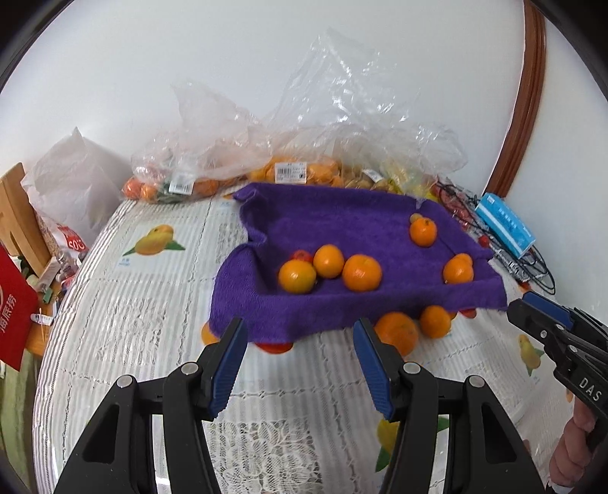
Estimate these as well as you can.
**Calculate the distance from pixel x=258, y=402 to pixel x=210, y=301. (Unit: centimeters)**
10.8

**What's the camera depth reading for pixel x=303, y=375? (Unit: centimeters)**
17.5

**In the actual world, pixel x=278, y=279 is how far from pixel x=465, y=301? (Unit: centimeters)**
22.7

